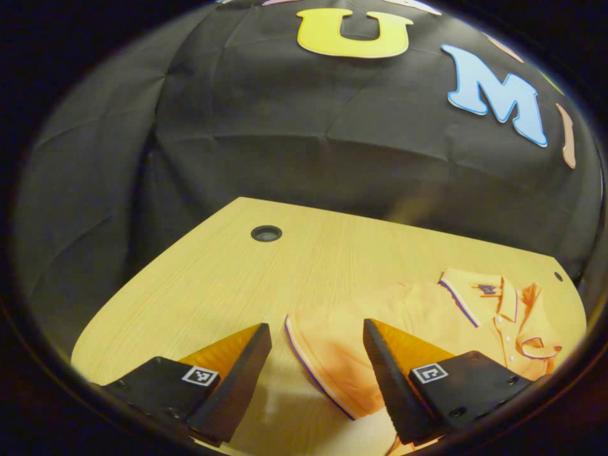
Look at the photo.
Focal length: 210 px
### Find the difference in distance from the camera, pixel (304, 206) versus the polo shirt located at (417, 316). Measure in metres. Format: JSON
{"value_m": 0.330}

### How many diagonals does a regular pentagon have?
A regular pentagon has five diagonals.

### Next, the distance between the polo shirt located at (417, 316) and the table located at (214, 285). Measure in metres. Format: JSON
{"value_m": 0.279}

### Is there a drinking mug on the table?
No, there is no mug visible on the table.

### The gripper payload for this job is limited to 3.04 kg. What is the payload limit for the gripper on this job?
The gripper payload limit is 3.04 kg.

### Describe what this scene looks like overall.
A wide-angle camera looks past two gripper fingers at a pale wood-look table with an orange collared garment lying on it. Behind the table hangs a dark, creased cloth with colorful cut-out letters on it.

### Depth of the dark plastic-looking grommet located at (266, 232) from the viewer, in metres? Format: JSON
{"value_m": 0.389}

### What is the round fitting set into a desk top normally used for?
Passing cables through the desk.

